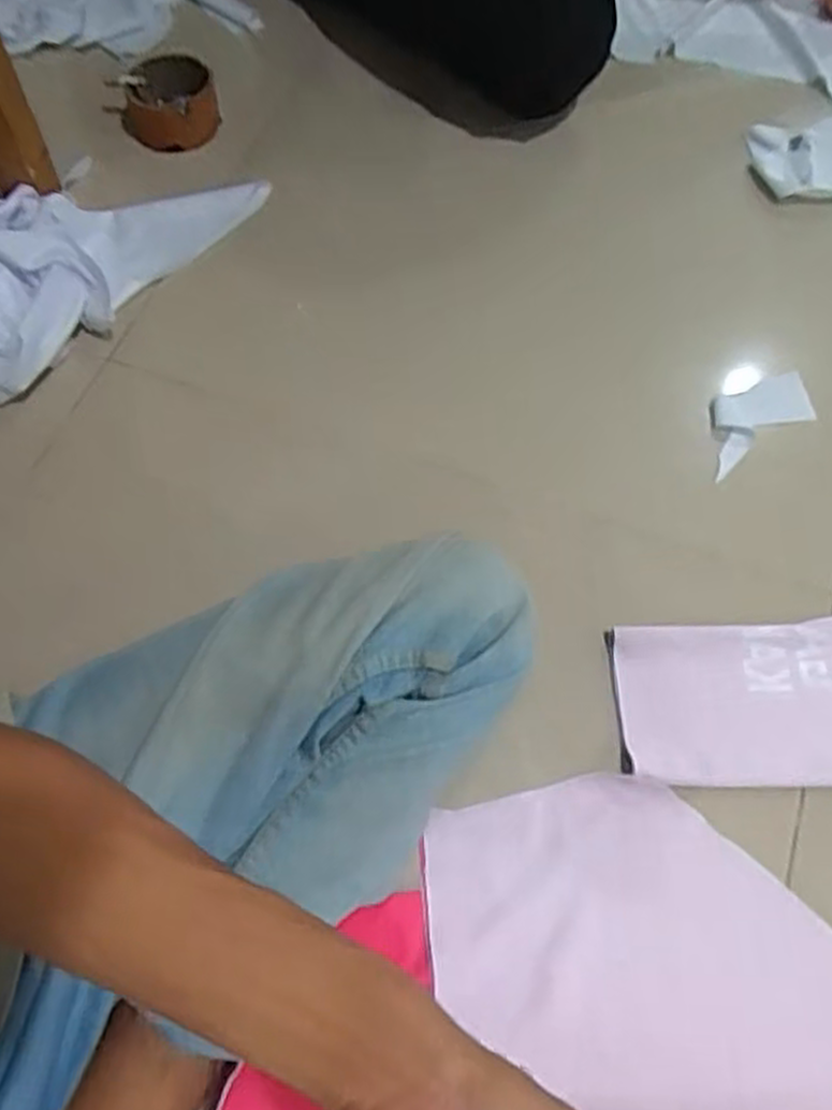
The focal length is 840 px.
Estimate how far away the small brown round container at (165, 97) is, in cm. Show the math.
Endpoints: (121, 116), (221, 116)
Actual size ≈ 9.7 cm
Size in the image = 221 - 121 = 100 px
Distance = focal length * actual size / size in the image = 840 * 9.7 / 100 = 81.5 cm
